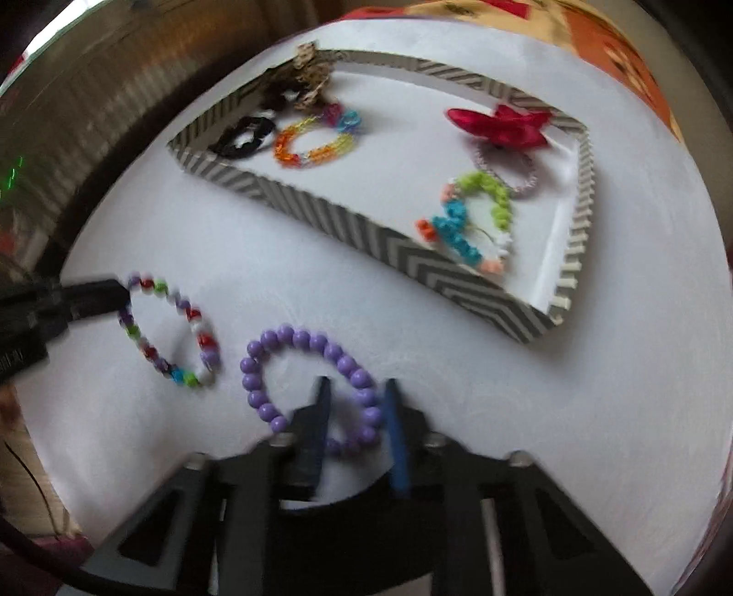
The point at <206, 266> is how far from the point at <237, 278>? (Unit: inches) 1.2 in
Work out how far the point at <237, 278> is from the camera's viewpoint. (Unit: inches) 6.4 in
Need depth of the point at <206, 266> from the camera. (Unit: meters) 0.170 m
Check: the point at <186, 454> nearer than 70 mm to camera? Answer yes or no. No
